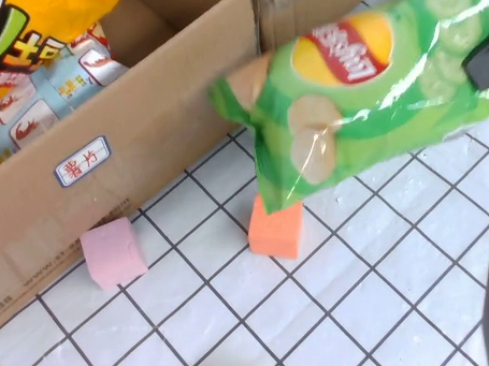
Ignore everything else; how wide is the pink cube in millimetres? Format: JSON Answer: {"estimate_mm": 38}
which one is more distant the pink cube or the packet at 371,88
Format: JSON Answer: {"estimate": "pink cube"}
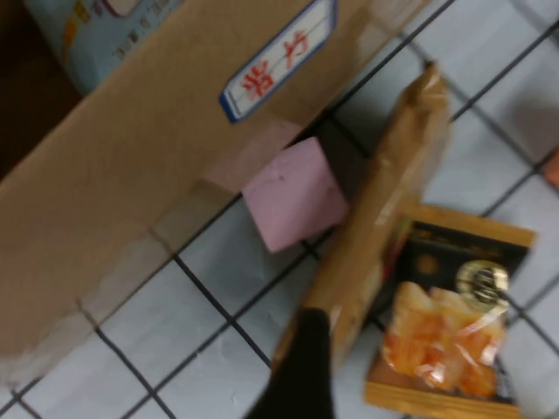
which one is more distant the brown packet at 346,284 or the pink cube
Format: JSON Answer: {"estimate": "pink cube"}
